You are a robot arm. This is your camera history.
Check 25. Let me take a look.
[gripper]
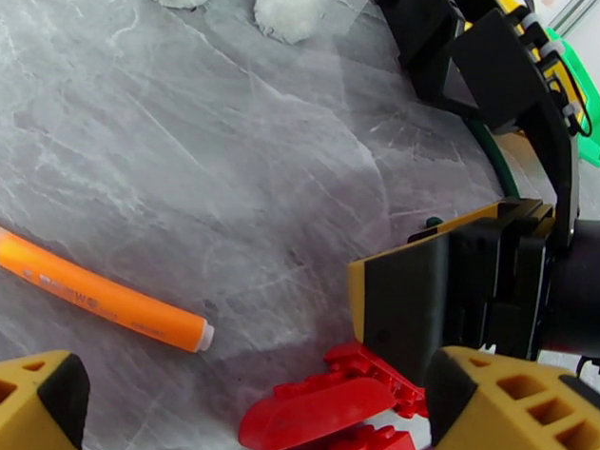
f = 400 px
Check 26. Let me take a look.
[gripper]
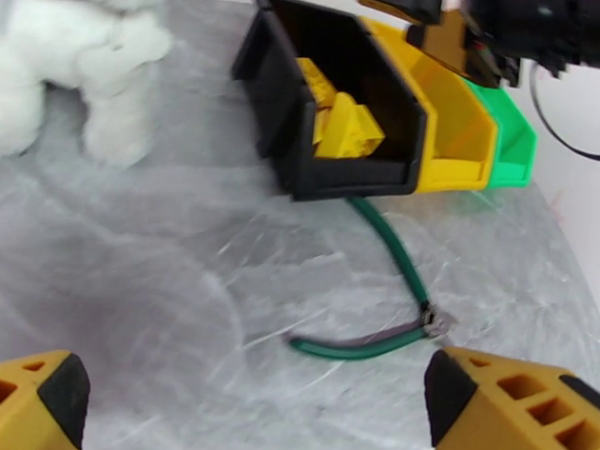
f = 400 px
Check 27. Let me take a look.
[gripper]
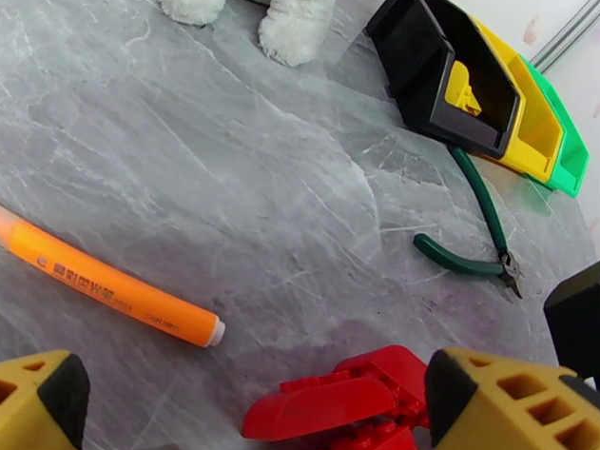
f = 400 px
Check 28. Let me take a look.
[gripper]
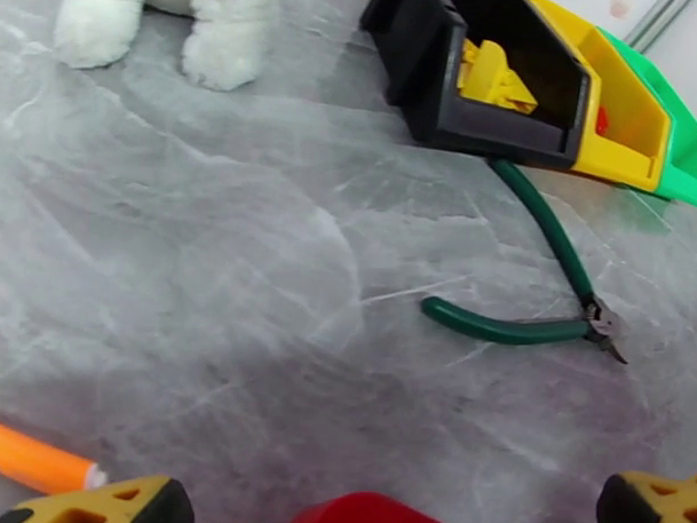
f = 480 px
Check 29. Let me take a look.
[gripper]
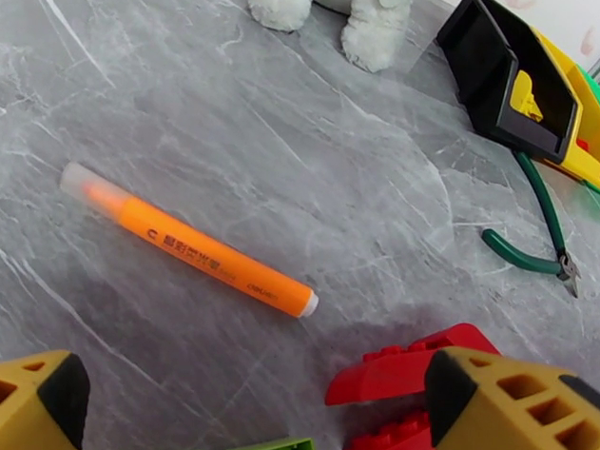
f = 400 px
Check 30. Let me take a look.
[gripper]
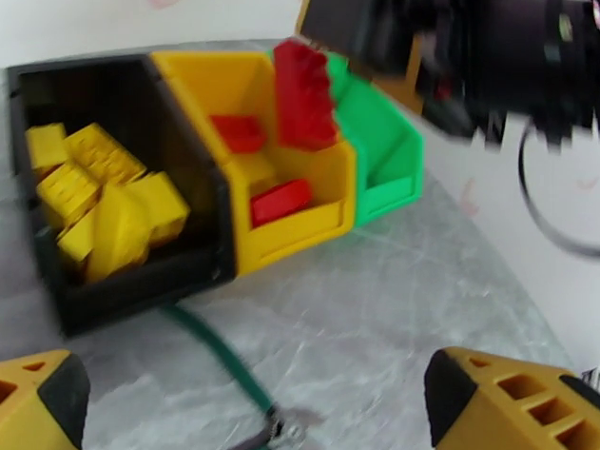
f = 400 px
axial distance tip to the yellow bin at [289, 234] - 7.0 in
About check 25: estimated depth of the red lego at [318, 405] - 5.3 in
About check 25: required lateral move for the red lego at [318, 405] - right
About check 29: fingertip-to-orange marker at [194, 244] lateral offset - left by 1.2 in
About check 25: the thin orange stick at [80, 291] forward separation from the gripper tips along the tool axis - 1.9 in
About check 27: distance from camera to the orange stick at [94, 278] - 5.8 in
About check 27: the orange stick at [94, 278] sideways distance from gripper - left by 2.7 in
